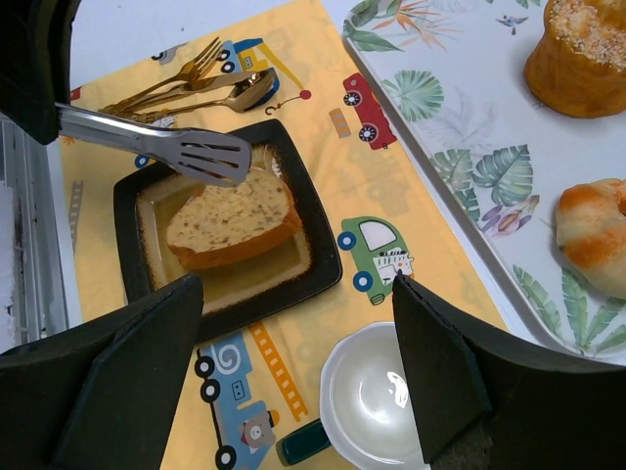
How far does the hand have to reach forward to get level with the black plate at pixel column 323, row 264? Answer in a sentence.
To be level with the black plate at pixel column 323, row 264, the gripper must still advance 4.6in.

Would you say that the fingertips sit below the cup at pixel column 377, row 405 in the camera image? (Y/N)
N.

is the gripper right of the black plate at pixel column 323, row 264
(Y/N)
N

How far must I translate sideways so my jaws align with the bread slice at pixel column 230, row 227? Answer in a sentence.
For the fingers to line up with the bread slice at pixel column 230, row 227, the hand should shift 2.3in left.

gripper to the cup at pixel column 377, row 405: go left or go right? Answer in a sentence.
Aligning the TCP with the cup at pixel column 377, row 405 requires a shift to the right.

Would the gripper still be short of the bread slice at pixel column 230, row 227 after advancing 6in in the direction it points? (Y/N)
N

